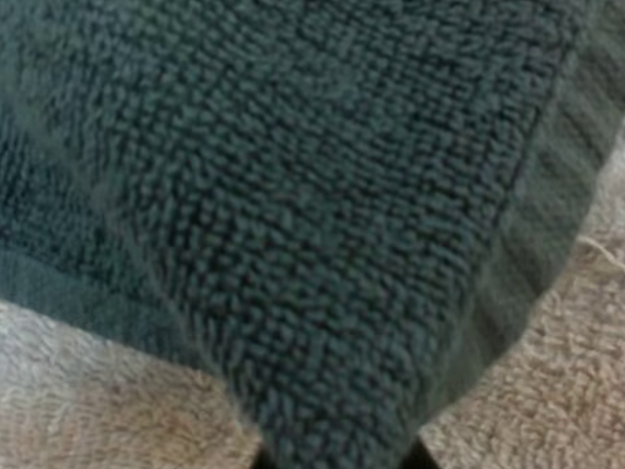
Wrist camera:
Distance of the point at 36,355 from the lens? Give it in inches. 6.3
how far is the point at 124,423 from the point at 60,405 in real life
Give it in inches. 0.5
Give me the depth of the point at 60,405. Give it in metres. 0.160
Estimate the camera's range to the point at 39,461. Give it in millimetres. 162
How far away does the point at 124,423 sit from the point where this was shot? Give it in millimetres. 160
